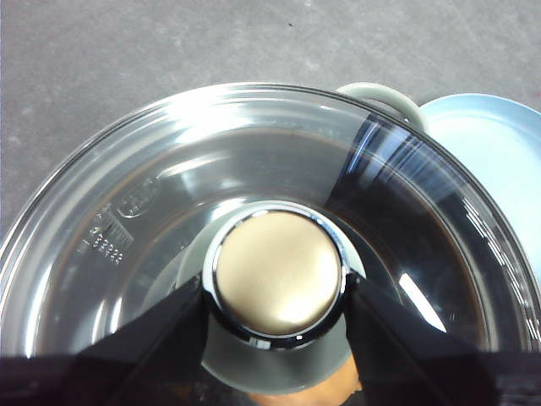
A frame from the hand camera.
Less than 2 in between the lens and the spot at pixel <247, 324>? Return a boolean. False
Less than 6 in between the lens and the spot at pixel <365, 305>? Return a boolean. True
Less than 12 in between the lens and the spot at pixel <188, 185>? Return a boolean. True
Less than 39 in between the lens and the spot at pixel <109, 30>? Return a boolean. True
Less than 19 in between the lens and the spot at pixel <107, 239>? Return a boolean. True
Less than 10 in between the lens and the spot at pixel <347, 80>? Return a boolean. False
